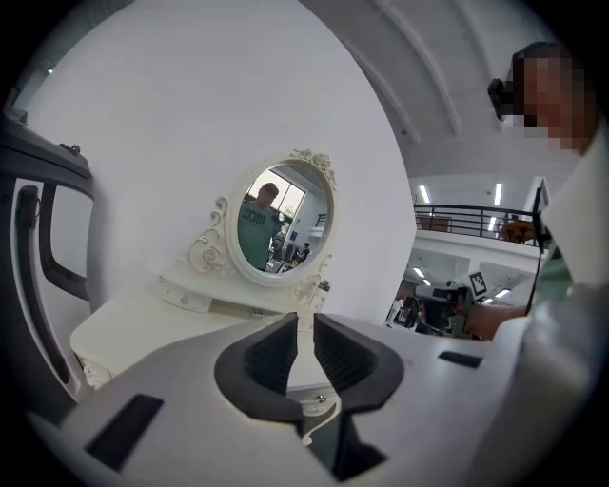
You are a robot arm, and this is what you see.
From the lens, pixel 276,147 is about 57.3 cm away.
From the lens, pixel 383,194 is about 106.6 cm away.
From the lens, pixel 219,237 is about 51.5 cm away.
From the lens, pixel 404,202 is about 135.4 cm away.
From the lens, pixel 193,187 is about 44.5 cm away.
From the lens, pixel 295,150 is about 60.5 cm away.
